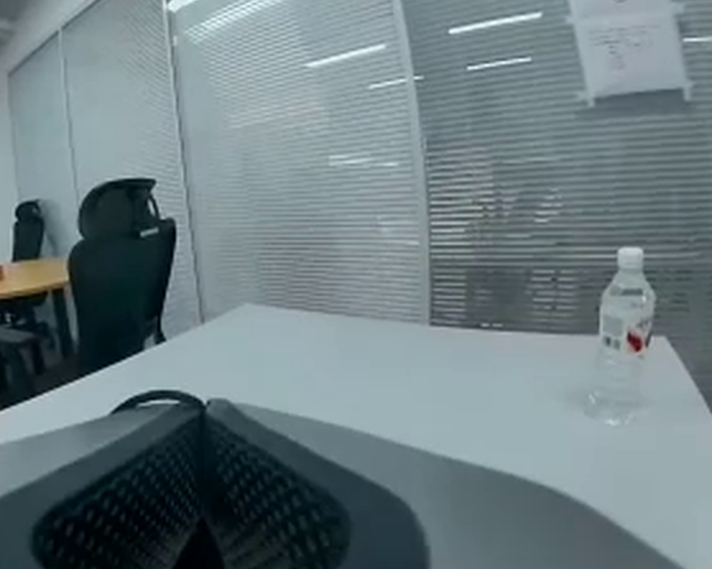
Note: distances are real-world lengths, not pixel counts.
pixel (524, 151) / pixel (177, 151) distance:
1.4 metres.
pixel (366, 233) / pixel (386, 294) distance:
0.2 metres.
pixel (24, 202) / pixel (93, 223) distance:
2.3 metres.
nearest to cam (pixel (386, 294)|pixel (24, 202)):
Pixel (386, 294).
pixel (93, 223) compared to pixel (169, 256), nearer:
Pixel (93, 223).
shallower of pixel (524, 151) and pixel (177, 151):
Pixel (524, 151).
